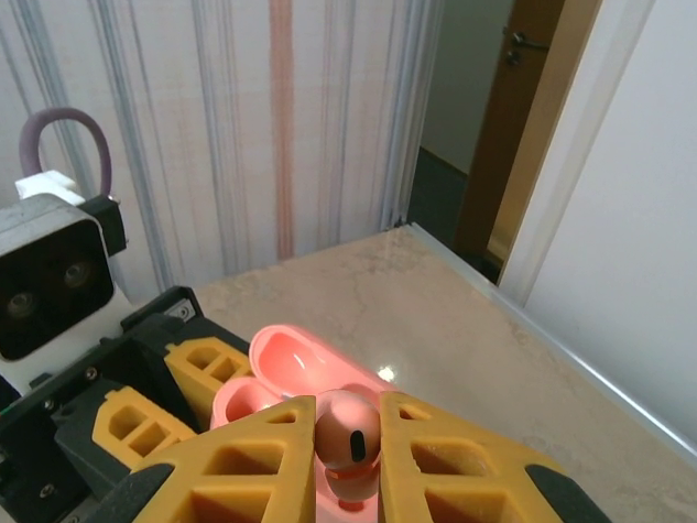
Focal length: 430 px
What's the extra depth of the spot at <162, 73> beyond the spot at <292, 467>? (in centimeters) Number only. 51
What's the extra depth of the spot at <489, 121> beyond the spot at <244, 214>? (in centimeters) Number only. 100
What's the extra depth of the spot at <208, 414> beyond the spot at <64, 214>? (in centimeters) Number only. 3
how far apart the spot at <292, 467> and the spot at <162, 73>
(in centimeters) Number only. 63
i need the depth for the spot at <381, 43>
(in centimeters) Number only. 71
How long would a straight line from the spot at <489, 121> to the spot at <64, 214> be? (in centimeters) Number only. 183
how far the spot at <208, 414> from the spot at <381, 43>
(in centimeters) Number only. 69
